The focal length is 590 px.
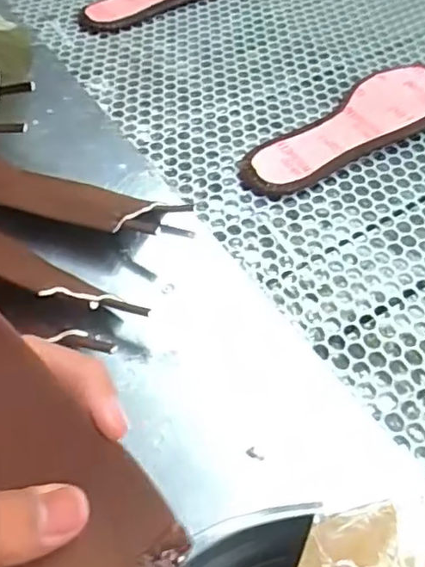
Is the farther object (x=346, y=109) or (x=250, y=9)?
(x=250, y=9)

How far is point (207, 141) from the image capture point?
55.6cm

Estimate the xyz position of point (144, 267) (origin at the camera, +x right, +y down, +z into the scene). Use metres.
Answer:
(-0.051, -0.012, 0.442)

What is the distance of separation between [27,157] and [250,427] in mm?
301

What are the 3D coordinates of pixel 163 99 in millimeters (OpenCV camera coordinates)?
(-51, -190, 603)

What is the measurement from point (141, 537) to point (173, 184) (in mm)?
351

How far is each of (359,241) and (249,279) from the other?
100 mm

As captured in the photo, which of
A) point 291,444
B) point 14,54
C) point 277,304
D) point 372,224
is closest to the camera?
point 291,444

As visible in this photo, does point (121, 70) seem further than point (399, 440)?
Yes

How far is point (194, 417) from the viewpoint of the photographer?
361 millimetres

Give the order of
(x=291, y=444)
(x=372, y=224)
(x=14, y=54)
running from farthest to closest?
(x=14, y=54), (x=372, y=224), (x=291, y=444)

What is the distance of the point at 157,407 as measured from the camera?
1.202ft

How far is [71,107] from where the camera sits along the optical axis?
0.555 meters

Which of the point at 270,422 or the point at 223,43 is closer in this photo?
the point at 270,422

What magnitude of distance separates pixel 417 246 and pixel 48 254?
0.286m

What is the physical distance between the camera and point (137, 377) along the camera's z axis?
0.381m

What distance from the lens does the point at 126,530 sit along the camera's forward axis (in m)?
0.206

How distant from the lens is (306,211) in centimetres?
49.8

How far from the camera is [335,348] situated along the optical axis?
412 mm

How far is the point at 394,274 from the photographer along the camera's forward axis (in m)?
0.450

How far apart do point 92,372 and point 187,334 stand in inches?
8.16

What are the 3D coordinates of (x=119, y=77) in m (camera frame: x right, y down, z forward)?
(-0.100, -0.221, 0.625)

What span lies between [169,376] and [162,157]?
235 mm
